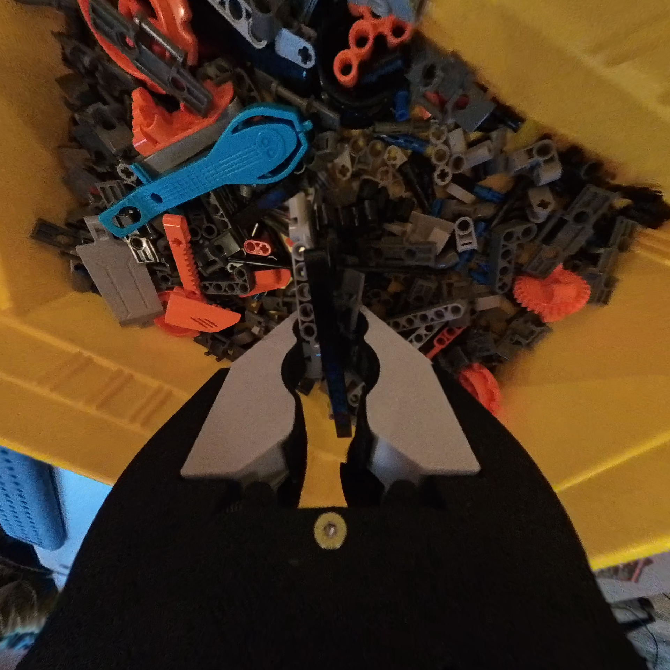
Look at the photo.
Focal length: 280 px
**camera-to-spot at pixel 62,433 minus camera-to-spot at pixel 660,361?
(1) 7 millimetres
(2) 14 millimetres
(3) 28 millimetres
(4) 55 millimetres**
(3) 28 millimetres

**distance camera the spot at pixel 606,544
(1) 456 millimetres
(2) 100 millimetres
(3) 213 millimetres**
(2) 100 millimetres

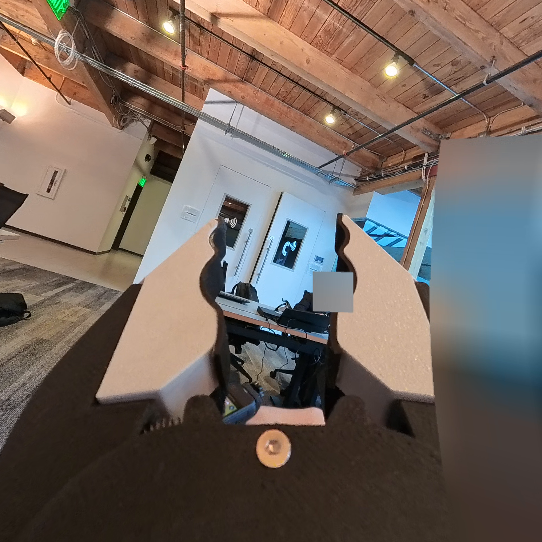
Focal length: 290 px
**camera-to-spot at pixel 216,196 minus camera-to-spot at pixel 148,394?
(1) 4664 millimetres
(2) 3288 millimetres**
(1) 4664 millimetres

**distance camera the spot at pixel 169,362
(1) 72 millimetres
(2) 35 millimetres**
(1) 72 millimetres

